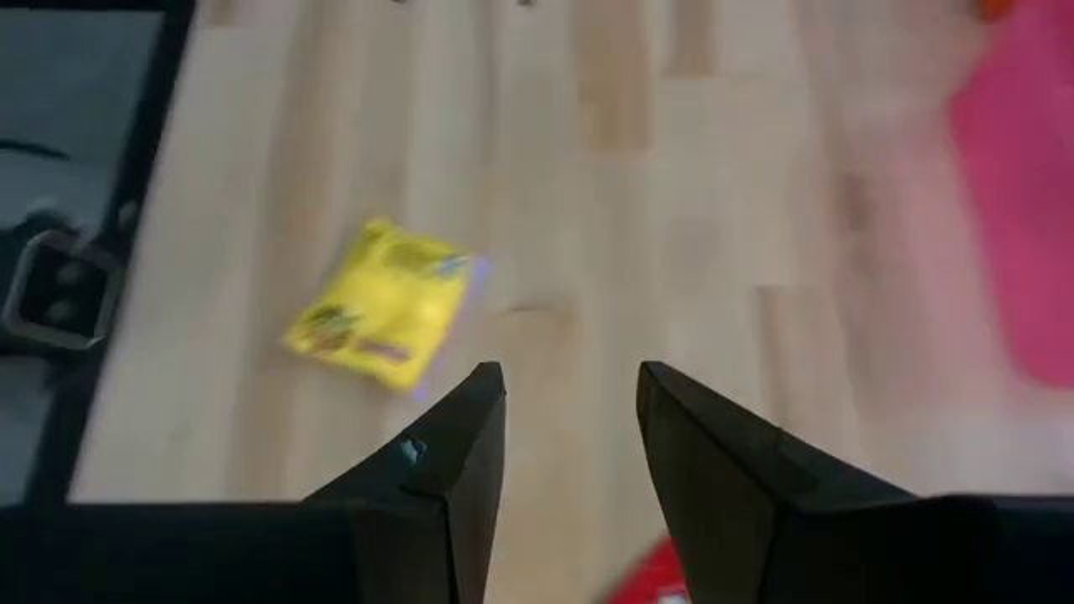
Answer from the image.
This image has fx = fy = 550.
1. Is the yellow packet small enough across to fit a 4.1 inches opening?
Yes.
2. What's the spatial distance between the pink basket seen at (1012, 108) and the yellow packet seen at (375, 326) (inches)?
roughly 12.2 inches
